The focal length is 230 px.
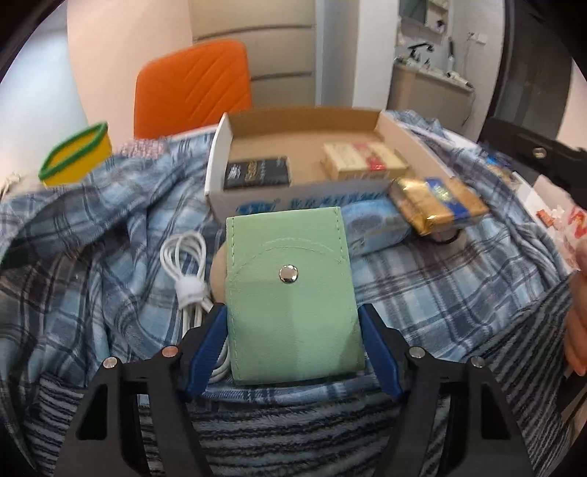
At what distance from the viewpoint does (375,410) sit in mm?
79

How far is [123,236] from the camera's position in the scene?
0.185 m

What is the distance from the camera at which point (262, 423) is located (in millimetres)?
76

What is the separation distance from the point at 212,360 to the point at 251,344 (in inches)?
0.96

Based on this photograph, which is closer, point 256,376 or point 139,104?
point 256,376

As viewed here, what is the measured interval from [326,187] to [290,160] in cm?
10.6

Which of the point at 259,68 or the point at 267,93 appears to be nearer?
the point at 259,68

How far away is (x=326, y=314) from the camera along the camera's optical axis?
110 millimetres

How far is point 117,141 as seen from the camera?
1123 mm

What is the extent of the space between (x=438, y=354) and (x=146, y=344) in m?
0.195

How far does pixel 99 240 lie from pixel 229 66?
1.624 feet

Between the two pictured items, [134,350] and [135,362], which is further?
[134,350]

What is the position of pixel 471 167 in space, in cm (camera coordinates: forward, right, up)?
(23.3, 25.5, 11.6)

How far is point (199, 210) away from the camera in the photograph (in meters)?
0.208

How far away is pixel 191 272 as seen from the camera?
157mm

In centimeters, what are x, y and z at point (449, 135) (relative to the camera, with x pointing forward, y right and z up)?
(37.0, 35.2, 25.2)

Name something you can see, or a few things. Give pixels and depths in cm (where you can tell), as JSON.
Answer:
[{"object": "cardboard box", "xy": [256, 203], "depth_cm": 17.9}, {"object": "plaid shirt", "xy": [91, 257]}, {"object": "beige round disc", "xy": [219, 271], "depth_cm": 14.8}, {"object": "coiled white cable", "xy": [187, 271]}, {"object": "black pack", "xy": [256, 172], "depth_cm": 20.7}, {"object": "blue tissue pack", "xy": [374, 227], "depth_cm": 16.3}]

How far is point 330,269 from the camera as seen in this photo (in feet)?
0.385
